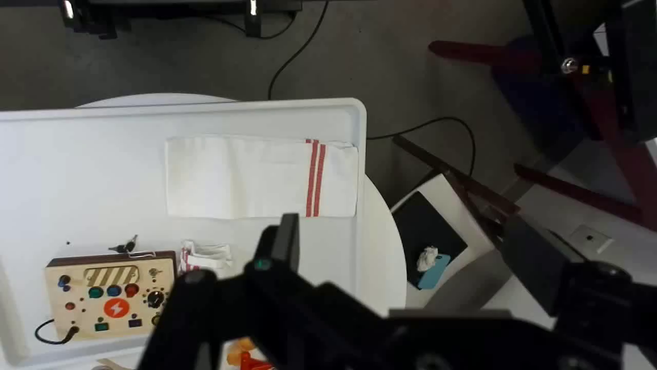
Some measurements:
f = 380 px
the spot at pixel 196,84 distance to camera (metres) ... 1.30
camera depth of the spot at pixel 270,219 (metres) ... 0.70
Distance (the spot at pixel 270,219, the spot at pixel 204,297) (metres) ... 0.60
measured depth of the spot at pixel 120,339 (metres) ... 0.68
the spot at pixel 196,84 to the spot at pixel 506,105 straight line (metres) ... 1.24
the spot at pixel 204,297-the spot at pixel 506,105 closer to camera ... spot at pixel 204,297
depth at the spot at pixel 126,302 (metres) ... 0.65
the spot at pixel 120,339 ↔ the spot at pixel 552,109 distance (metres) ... 1.75
